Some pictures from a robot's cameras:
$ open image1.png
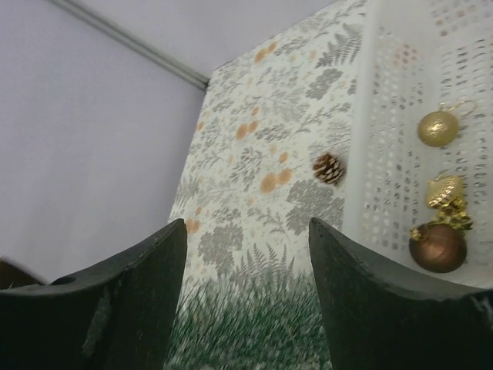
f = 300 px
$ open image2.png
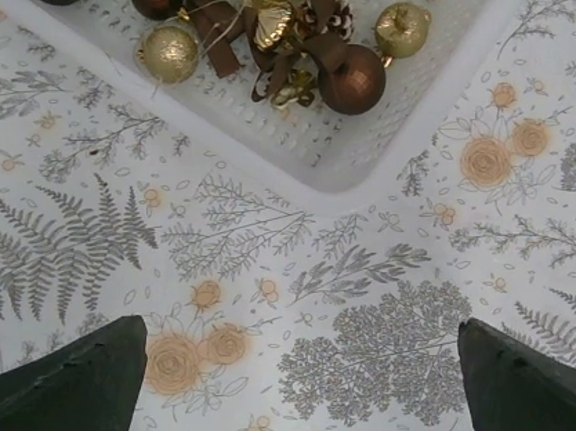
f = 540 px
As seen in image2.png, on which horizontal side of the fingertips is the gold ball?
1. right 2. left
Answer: 2.
